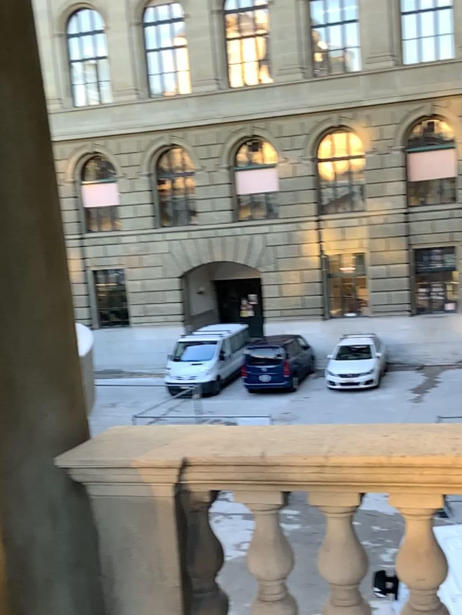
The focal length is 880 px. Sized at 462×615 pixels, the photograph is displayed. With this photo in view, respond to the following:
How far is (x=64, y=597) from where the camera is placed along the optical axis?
8.99ft

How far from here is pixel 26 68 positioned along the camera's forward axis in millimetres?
2648

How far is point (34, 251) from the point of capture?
2.65 meters

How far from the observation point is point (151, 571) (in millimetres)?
2565

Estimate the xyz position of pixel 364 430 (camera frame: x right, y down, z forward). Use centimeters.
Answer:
(36, 34, 239)

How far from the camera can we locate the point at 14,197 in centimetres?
261

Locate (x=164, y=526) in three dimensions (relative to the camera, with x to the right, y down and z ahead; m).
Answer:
(-0.19, 0.63, 2.53)

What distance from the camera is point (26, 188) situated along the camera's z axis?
8.59 ft

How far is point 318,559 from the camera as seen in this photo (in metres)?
2.50

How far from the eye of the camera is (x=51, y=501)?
106 inches

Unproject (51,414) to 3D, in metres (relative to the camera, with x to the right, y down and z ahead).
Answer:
(-0.54, 0.32, 2.68)

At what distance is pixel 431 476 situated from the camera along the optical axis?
229cm
